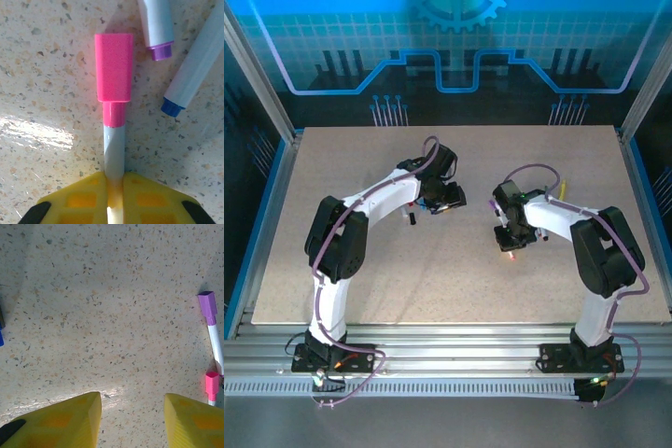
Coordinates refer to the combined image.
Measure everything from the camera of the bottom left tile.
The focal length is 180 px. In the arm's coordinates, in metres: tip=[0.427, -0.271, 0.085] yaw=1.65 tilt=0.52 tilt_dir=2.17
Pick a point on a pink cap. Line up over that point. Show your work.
Pink cap: at (212, 385)
Going straight down, the gripper lands at: (96, 359)
Gap right in the image ≈ 0.133 m
Gap up in the image ≈ -0.048 m
Image right, in the arm's axes = (cos(yaw), sin(yaw)) = (cos(1.65), sin(1.65)) = (-0.079, 0.997)
Image up, in the arm's axes = (-sin(yaw), cos(yaw)) = (-0.997, -0.079)
Move = gap right * image right + gap up * image up = 0.133 * (-0.079, 0.997) + (-0.048) * (-0.997, -0.079) = (0.037, 0.136) m
Target = tip + move = (0.427, -0.271) + (0.037, 0.136) = (0.464, -0.135) m
Distance to move = sqrt(0.037^2 + 0.136^2) = 0.141 m
Already lined up (within 0.02 m)? 0.141 >= 0.02, so no
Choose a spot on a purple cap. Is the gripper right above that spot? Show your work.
Purple cap: at (207, 307)
Going straight down, the gripper lands at: (96, 359)
Gap right in the image ≈ 0.111 m
Gap up in the image ≈ 0.042 m
Image right, in the arm's axes = (cos(yaw), sin(yaw)) = (cos(1.65), sin(1.65)) = (-0.079, 0.997)
Image up, in the arm's axes = (-sin(yaw), cos(yaw)) = (-0.997, -0.079)
Move = gap right * image right + gap up * image up = 0.111 * (-0.079, 0.997) + 0.042 * (-0.997, -0.079) = (-0.051, 0.107) m
Target = tip + move = (0.427, -0.271) + (-0.051, 0.107) = (0.376, -0.164) m
Distance to move = sqrt((-0.051)^2 + 0.107^2) = 0.119 m
Lined up (within 0.02 m)? 0.119 >= 0.02, so no
